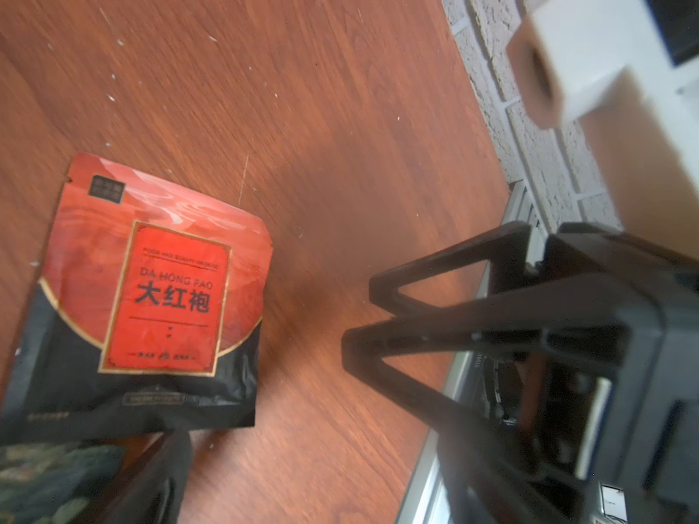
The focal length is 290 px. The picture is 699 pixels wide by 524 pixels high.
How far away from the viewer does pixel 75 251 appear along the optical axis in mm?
90

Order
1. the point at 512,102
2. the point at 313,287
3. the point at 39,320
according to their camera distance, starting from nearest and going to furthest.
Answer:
the point at 39,320 < the point at 313,287 < the point at 512,102

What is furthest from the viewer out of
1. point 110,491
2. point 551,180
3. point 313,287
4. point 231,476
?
point 551,180

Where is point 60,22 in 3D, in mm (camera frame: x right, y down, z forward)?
(-104, -81, 96)

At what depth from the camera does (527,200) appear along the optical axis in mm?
477

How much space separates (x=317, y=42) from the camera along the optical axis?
196 millimetres

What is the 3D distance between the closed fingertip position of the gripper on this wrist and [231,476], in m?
0.054

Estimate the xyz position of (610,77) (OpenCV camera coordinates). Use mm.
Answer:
(65, -44, 84)

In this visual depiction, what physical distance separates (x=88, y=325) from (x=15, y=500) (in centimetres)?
4.8

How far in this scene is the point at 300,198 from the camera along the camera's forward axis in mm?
165

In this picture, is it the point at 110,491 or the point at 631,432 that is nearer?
the point at 110,491

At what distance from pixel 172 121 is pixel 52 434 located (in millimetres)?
115

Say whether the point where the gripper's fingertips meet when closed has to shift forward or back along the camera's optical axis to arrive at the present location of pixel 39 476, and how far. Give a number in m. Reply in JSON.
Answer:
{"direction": "back", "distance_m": 0.018}

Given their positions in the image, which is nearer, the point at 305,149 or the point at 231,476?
the point at 231,476

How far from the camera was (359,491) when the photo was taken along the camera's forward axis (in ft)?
0.539

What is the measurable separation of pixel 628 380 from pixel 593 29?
3.26 inches

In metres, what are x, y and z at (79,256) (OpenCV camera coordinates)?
(-0.093, -0.002, 0.090)

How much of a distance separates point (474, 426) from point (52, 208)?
152mm

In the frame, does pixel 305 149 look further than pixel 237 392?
Yes

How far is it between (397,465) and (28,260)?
211 millimetres

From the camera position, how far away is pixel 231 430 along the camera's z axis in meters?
0.118

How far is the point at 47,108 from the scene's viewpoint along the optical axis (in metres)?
0.090

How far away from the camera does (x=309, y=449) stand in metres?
0.144

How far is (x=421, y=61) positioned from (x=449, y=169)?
102 millimetres

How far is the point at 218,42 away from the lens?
0.142 metres

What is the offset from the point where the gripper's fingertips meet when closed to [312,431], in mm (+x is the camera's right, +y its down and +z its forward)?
(-9, 28, 54)

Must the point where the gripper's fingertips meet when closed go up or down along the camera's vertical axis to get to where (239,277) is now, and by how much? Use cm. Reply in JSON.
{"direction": "up", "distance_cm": 4.6}
